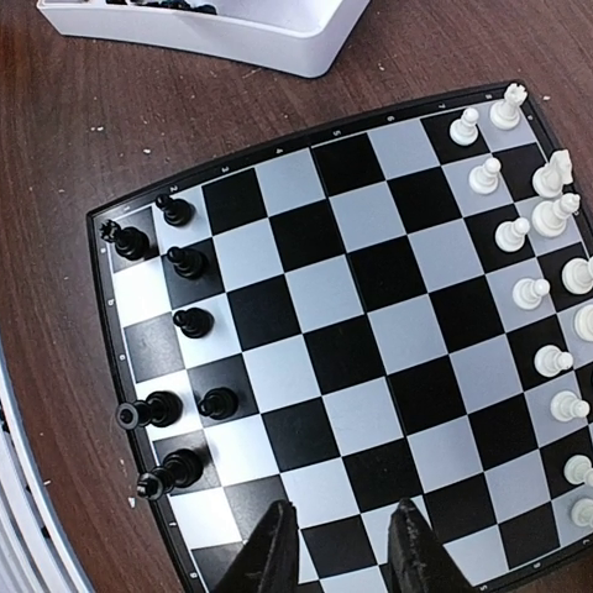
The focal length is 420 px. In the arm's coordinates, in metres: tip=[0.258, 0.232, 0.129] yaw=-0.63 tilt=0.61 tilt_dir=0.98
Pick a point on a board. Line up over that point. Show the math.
Board: at (372, 342)
Going straight down, the gripper lands at: (348, 449)
Gap right in the picture: about 0.012 m
Gap up in the picture: about 0.052 m
Picture right, in the arm's axes = (cos(yaw), sin(yaw)) = (cos(-0.63), sin(-0.63)) = (0.808, -0.589)
Picture up, in the arm's axes = (-sin(yaw), cos(yaw)) = (0.589, 0.808)
Move = gap right * picture right + gap up * picture up = 0.012 * (0.808, -0.589) + 0.052 * (0.589, 0.808) = (0.040, 0.035) m
Goal = tip + move = (0.258, 0.232) + (0.040, 0.035) = (0.298, 0.267) m
Length of the move = sqrt(0.040^2 + 0.035^2) = 0.053 m
Lined up to begin with (within 0.02 m)? 0.053 >= 0.02, so no
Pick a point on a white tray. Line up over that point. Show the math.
White tray: at (295, 37)
Going straight down, the gripper lands at: (348, 449)
Gap right in the picture: about -0.024 m
Gap up in the picture: about 0.219 m
Picture right, in the arm's axes = (cos(yaw), sin(yaw)) = (cos(-0.63), sin(-0.63)) = (0.808, -0.589)
Picture up, in the arm's axes = (-sin(yaw), cos(yaw)) = (0.589, 0.808)
Move = gap right * picture right + gap up * picture up = -0.024 * (0.808, -0.589) + 0.219 * (0.589, 0.808) = (0.110, 0.191) m
Goal = tip + move = (0.258, 0.232) + (0.110, 0.191) = (0.368, 0.423) m
Length of the move = sqrt(0.110^2 + 0.191^2) = 0.220 m
Lined up to begin with (within 0.02 m)? 0.220 >= 0.02, so no
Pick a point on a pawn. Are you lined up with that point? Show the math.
Pawn: at (466, 126)
Going straight down, the gripper lands at: (348, 449)
Gap right in the picture: about 0.067 m
Gap up in the picture: about 0.163 m
Picture right, in the arm's axes = (cos(yaw), sin(yaw)) = (cos(-0.63), sin(-0.63)) = (0.808, -0.589)
Picture up, in the arm's axes = (-sin(yaw), cos(yaw)) = (0.589, 0.808)
Move = gap right * picture right + gap up * picture up = 0.067 * (0.808, -0.589) + 0.163 * (0.589, 0.808) = (0.150, 0.092) m
Goal = tip + move = (0.258, 0.232) + (0.150, 0.092) = (0.408, 0.324) m
Length of the move = sqrt(0.150^2 + 0.092^2) = 0.176 m
Lined up (within 0.02 m)? 0.176 >= 0.02, so no
